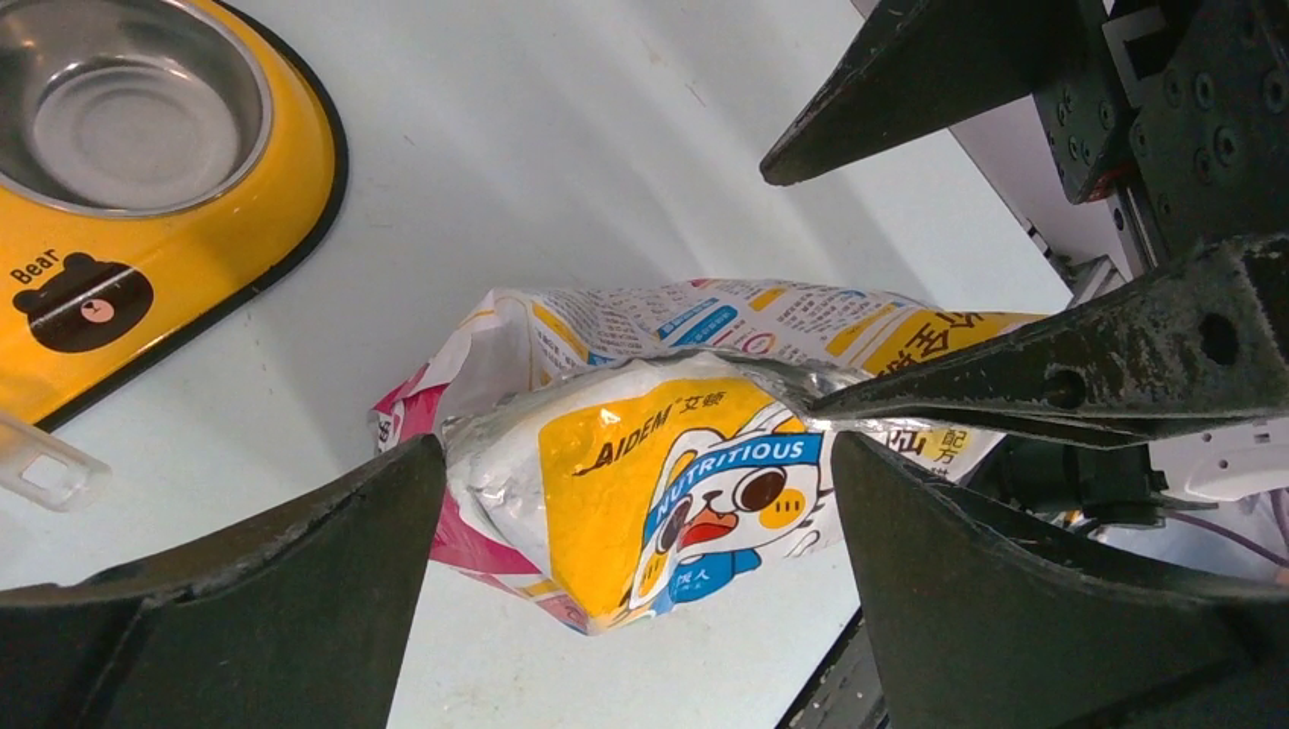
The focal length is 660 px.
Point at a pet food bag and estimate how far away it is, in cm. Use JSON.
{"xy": [605, 401], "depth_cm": 18.3}
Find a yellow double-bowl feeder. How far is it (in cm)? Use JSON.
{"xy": [172, 135], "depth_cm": 38.0}
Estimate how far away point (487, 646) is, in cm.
38.6
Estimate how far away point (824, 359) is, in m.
0.292
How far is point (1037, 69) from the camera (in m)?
0.173
